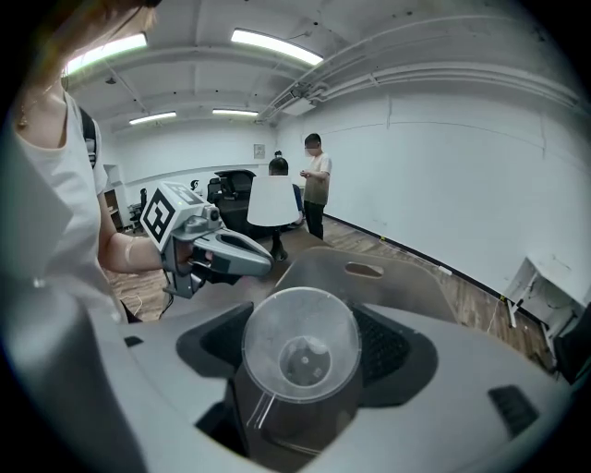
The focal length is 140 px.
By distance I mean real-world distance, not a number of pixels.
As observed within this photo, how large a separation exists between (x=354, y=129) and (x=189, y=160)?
15.253 ft

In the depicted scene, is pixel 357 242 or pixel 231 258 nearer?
pixel 231 258

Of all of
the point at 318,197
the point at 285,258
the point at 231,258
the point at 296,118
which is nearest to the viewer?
the point at 231,258

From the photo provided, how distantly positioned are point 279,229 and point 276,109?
4334mm

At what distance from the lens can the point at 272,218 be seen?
0.470 metres

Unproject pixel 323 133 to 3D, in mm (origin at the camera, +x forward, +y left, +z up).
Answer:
(2897, -501, 2488)

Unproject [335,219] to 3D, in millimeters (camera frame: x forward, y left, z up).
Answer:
(3294, -791, 408)

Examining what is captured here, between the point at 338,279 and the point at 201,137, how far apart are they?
5.406m

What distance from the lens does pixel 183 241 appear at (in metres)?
0.127

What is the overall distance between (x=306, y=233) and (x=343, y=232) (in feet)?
6.517

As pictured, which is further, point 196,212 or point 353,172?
point 353,172

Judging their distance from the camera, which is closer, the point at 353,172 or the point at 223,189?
the point at 223,189

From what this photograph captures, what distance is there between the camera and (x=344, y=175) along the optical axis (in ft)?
9.046

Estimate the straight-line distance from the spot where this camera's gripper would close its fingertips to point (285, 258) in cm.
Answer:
52.8

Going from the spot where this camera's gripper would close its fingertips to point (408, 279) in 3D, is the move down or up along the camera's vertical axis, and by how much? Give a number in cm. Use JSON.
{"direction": "down", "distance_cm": 3.2}

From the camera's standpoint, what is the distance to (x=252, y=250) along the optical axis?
0.194 metres

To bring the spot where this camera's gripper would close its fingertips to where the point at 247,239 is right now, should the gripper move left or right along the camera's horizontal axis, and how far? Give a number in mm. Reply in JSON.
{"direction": "left", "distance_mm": 80}

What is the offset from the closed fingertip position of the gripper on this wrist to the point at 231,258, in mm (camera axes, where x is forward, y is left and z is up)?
(46, 77, 27)

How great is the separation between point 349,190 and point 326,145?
50.35 inches

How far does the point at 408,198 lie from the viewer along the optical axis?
1882 millimetres

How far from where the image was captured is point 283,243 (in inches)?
29.93

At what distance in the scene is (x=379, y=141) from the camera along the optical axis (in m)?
1.976

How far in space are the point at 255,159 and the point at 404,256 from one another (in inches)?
208.03

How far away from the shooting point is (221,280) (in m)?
0.190

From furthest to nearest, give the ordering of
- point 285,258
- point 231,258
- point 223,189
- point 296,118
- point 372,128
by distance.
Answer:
point 296,118, point 372,128, point 223,189, point 285,258, point 231,258

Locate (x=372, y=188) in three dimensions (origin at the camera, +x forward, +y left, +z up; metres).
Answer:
(2.357, -1.294, 0.882)

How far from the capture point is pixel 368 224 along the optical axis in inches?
102.68
